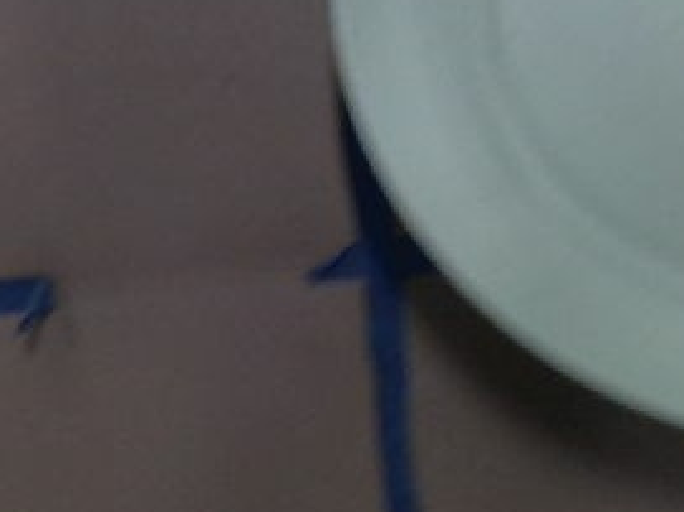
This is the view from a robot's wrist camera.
depth of the spot at (170, 99): 315 millimeters.
more distant of the spot at (513, 288) / the spot at (23, 54): The spot at (23, 54).
distance from the spot at (268, 145) to the spot at (170, 99): 30 millimeters.
point-to-point distance the spot at (395, 139)–the spot at (566, 6): 57 millimeters.
the spot at (395, 139) camera depth: 280 millimeters.
